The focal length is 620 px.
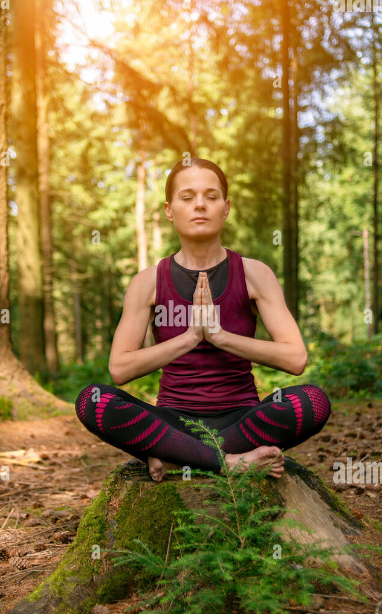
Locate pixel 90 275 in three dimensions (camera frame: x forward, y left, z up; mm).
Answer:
(23081, 3722, 1168)

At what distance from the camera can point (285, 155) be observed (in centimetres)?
1367

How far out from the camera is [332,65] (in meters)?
14.8

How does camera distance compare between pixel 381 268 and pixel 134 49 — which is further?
pixel 381 268

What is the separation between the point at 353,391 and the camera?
31.0ft

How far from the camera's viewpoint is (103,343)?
3569cm

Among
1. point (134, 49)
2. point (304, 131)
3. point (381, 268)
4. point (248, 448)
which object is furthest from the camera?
point (381, 268)

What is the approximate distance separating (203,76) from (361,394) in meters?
18.4

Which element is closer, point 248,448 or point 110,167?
point 248,448

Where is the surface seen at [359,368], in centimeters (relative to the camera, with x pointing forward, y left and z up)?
(970, -265, -97)

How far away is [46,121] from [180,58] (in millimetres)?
8472

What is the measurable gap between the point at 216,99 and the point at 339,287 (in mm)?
22377

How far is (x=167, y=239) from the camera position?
2953 centimetres

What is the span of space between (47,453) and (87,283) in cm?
2634

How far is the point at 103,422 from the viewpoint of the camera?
121 inches

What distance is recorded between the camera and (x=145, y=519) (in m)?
2.94

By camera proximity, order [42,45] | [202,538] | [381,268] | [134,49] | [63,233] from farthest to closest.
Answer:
1. [381,268]
2. [63,233]
3. [134,49]
4. [42,45]
5. [202,538]

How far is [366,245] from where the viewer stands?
41.0m

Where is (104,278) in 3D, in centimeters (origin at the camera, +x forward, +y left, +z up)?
(3098, 430, 139)

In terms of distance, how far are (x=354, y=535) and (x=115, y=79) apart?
36.8 ft

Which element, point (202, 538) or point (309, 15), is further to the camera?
point (309, 15)

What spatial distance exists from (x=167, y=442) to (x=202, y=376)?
59 centimetres

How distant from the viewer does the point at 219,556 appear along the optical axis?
2.44 m
